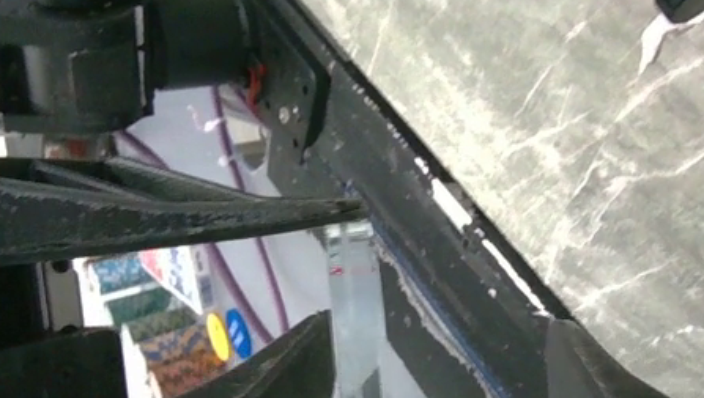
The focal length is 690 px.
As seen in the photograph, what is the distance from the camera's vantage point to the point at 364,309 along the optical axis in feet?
0.481

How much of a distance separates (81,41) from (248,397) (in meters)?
0.339

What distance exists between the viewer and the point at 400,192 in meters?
0.370

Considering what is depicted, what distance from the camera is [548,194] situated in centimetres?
27.3

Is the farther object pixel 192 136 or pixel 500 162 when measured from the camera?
pixel 192 136

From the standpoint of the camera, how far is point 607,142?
0.242 meters

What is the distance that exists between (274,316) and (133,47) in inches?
9.35

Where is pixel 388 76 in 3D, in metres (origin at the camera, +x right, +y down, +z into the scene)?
(0.020, -0.063, 0.359)

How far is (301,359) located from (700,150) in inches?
6.28

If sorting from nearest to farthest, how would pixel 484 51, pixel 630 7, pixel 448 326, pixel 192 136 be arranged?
1. pixel 630 7
2. pixel 484 51
3. pixel 448 326
4. pixel 192 136

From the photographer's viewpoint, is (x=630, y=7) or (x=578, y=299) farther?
(x=578, y=299)

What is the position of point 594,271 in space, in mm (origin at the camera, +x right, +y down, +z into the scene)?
(96, 29, 260)

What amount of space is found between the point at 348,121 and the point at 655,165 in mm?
208

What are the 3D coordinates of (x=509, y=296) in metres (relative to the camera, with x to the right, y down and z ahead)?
(0.073, 0.045, 0.306)

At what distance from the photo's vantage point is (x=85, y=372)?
0.188 metres

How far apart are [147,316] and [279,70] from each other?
42.5 cm

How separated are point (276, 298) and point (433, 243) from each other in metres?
0.223

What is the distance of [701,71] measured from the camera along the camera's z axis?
8.06 inches

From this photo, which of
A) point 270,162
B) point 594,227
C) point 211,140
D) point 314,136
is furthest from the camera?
point 211,140

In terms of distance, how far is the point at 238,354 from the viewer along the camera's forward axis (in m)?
0.647

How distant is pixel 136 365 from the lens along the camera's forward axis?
0.700 m

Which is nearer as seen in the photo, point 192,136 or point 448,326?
point 448,326

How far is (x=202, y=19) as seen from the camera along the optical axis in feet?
1.462
